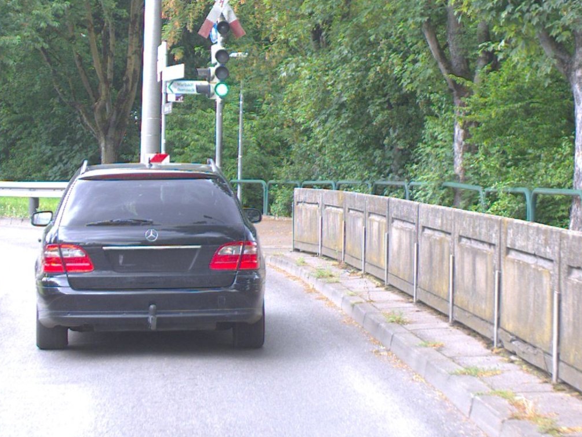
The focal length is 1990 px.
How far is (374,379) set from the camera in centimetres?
1350

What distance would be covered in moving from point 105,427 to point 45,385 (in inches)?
85.6

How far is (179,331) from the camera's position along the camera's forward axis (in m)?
14.3

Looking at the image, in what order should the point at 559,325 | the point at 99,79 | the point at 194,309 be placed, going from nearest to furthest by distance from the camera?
1. the point at 559,325
2. the point at 194,309
3. the point at 99,79

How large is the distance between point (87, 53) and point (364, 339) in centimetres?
4729

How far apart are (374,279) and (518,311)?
821 cm

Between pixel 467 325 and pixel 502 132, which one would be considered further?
pixel 502 132

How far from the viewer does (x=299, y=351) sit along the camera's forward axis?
1550 cm

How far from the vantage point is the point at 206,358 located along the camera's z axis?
48.6ft

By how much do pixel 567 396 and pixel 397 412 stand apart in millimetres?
1006

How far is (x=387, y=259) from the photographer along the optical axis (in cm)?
2150

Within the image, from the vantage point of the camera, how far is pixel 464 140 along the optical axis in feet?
106

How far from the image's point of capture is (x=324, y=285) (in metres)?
22.9

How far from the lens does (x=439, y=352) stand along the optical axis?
14002 mm

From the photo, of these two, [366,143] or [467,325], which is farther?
[366,143]

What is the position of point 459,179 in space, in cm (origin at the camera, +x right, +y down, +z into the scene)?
(271, -62, 3194)

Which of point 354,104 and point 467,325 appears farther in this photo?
point 354,104

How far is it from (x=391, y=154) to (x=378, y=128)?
207 centimetres

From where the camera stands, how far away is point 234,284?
46.9ft

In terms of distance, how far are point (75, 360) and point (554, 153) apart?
15.4 m

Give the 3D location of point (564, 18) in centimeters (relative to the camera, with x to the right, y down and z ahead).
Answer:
(323, -235, 2354)

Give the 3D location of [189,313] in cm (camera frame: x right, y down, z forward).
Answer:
(-72, 67, 1416)

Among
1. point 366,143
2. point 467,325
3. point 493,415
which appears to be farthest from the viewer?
point 366,143
